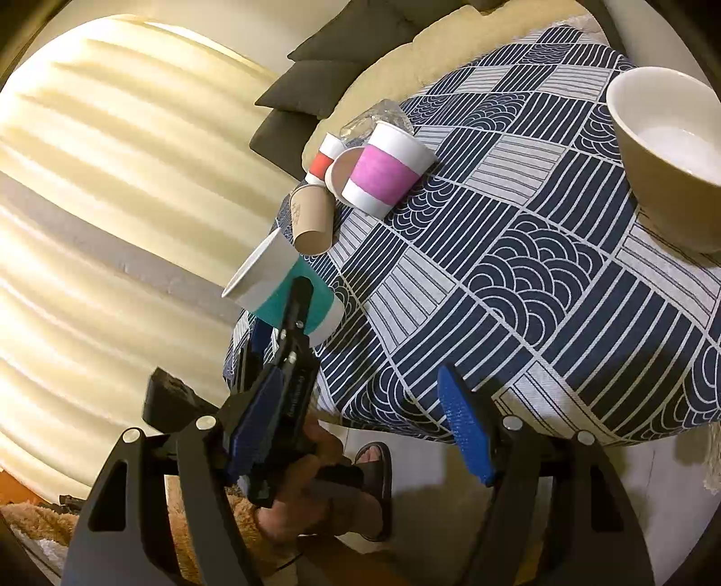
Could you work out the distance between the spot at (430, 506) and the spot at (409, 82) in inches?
Straight line: 42.8 inches.
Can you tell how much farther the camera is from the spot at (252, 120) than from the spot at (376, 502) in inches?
24.2 inches.
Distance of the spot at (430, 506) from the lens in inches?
The spot at (430, 506) sits about 18.7 inches away.
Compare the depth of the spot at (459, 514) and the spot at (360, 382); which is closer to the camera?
The spot at (360, 382) sits closer.
